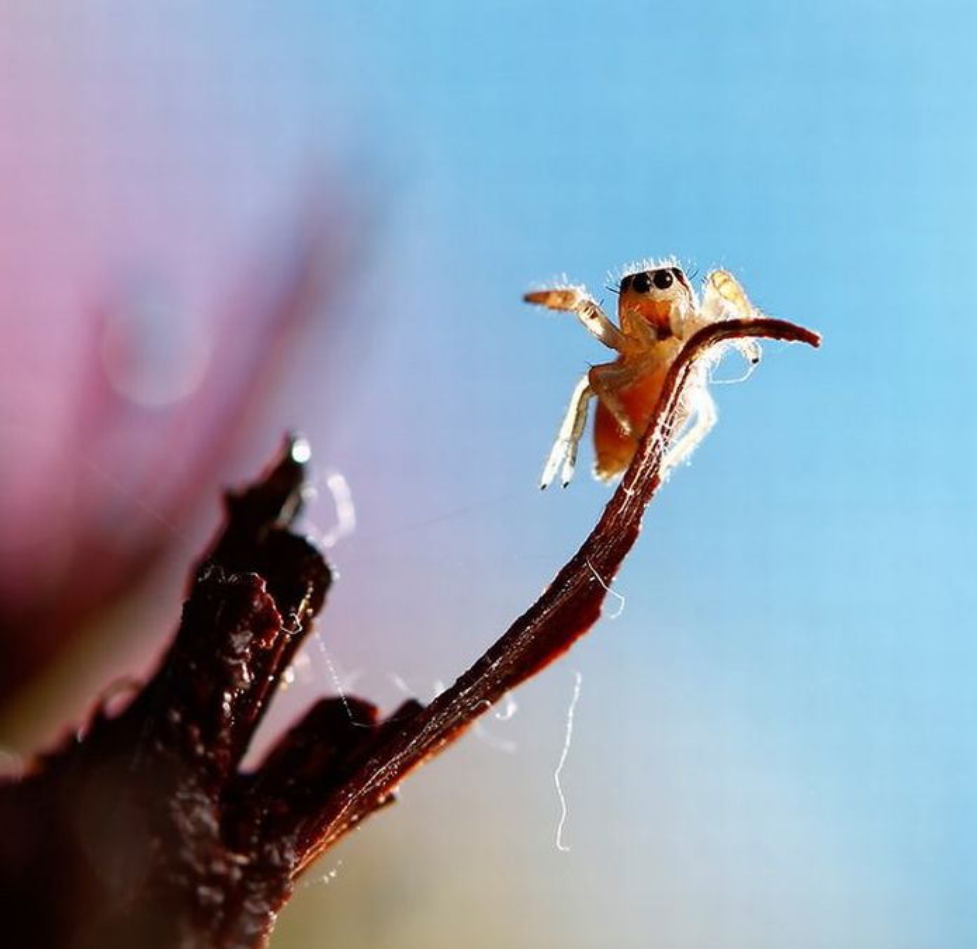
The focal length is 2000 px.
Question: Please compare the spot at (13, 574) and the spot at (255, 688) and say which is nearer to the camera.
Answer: the spot at (255, 688)

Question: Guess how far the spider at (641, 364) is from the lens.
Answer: 2.0 inches

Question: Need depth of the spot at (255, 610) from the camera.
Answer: 1.6 inches

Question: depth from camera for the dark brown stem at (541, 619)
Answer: 1.6 inches

